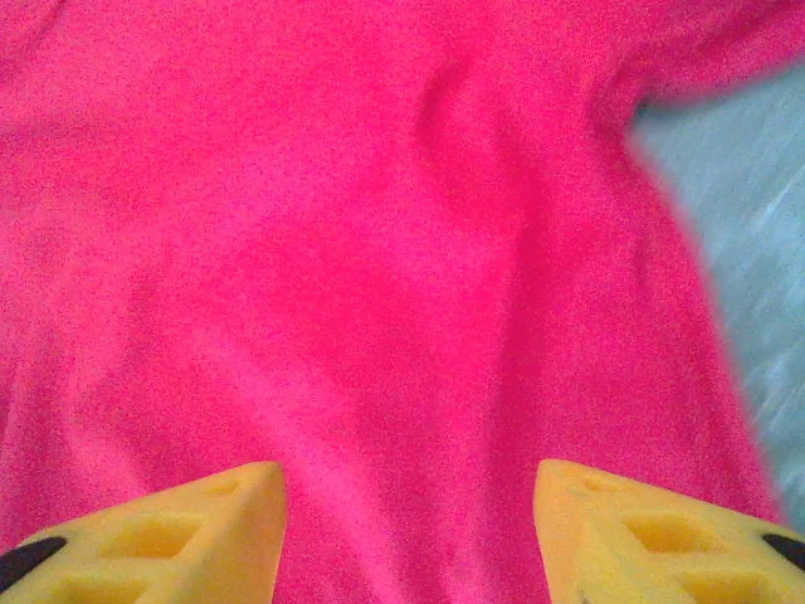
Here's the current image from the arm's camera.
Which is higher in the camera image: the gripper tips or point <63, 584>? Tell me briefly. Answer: In the camera image, the gripper tips appear higher than point <63, 584>.
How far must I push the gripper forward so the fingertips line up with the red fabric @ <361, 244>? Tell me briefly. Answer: The approach depth from the fingertips to the red fabric @ <361, 244> is about 97 millimetres.
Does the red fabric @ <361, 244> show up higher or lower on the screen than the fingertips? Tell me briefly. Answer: In the picture, the red fabric @ <361, 244> appears higher than the fingertips.
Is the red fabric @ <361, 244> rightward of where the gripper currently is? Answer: no
